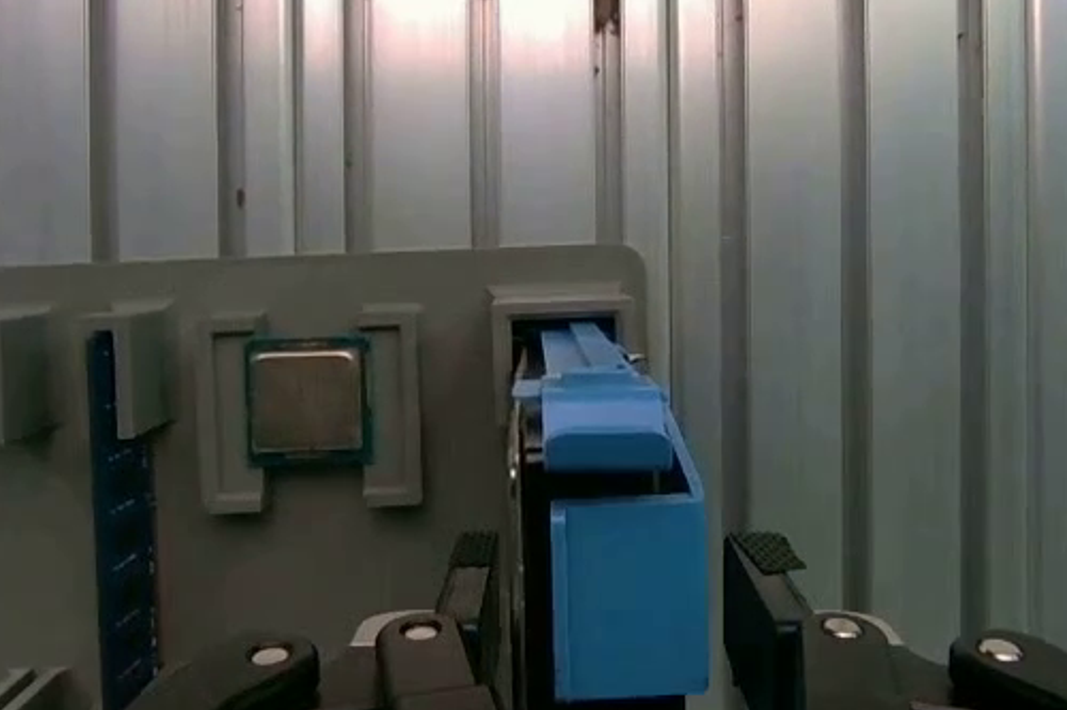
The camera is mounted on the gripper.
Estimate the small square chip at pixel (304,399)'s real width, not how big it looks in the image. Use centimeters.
Around 3.6 centimeters across.
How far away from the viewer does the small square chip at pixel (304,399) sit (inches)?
Around 9.7 inches.
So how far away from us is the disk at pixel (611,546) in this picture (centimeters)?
Looks like 11.1 centimeters.
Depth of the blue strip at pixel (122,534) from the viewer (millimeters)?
Approximately 242 millimeters.
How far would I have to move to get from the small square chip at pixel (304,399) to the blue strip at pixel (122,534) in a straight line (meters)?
approx 0.064 meters
